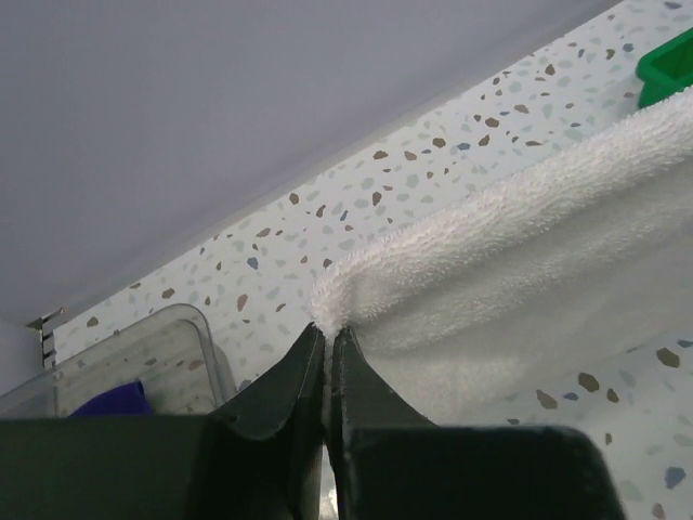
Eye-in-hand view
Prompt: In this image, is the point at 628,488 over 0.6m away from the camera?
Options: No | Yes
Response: No

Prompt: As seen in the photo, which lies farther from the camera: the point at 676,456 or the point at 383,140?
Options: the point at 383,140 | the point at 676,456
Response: the point at 383,140

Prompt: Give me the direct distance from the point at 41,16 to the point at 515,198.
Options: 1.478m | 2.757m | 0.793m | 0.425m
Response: 0.425m

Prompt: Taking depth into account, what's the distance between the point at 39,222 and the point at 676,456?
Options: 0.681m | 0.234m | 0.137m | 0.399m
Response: 0.681m

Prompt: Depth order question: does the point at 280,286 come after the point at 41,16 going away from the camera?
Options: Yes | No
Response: Yes

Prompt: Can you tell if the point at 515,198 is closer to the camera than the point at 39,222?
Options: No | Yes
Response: Yes

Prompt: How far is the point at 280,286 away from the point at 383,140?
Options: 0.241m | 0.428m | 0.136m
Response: 0.241m

